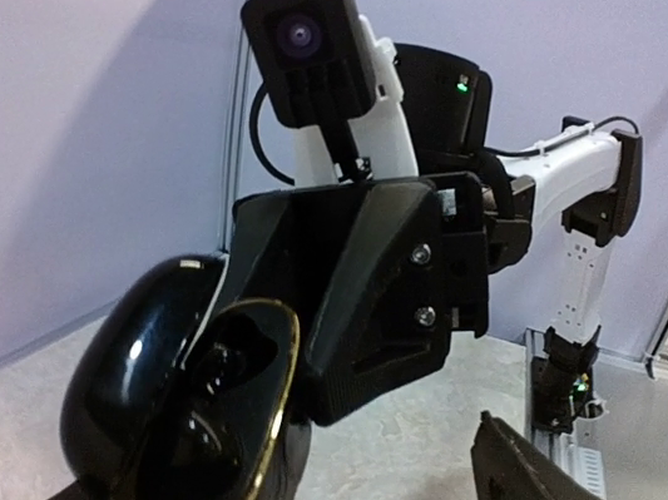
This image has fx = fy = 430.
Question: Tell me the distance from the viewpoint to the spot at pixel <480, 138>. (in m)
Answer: 0.240 metres.

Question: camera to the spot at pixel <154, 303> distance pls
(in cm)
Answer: 7.0 centimetres.

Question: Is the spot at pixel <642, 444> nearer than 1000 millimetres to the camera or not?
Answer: Yes.

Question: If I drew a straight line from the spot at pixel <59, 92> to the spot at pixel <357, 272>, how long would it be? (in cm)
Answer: 62.3 centimetres.

